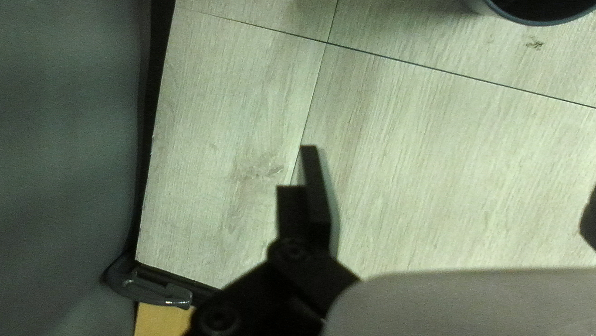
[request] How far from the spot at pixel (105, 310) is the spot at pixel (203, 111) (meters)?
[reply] 0.251 m.
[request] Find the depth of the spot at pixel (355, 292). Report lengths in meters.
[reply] 0.080 m.
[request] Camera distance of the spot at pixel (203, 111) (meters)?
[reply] 0.482 m.
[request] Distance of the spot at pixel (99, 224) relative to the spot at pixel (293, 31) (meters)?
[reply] 0.276 m.
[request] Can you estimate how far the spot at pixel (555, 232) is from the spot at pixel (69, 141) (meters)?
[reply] 0.456 m.
